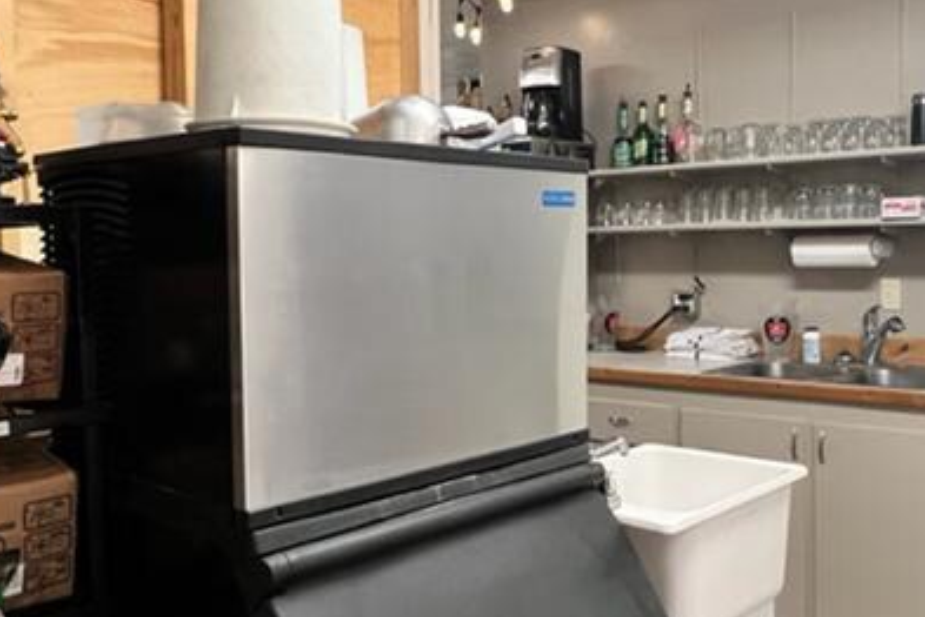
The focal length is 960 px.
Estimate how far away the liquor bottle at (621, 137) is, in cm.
427.0
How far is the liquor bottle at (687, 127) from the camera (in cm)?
404.1
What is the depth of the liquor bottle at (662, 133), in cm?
415.6
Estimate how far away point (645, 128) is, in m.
4.184
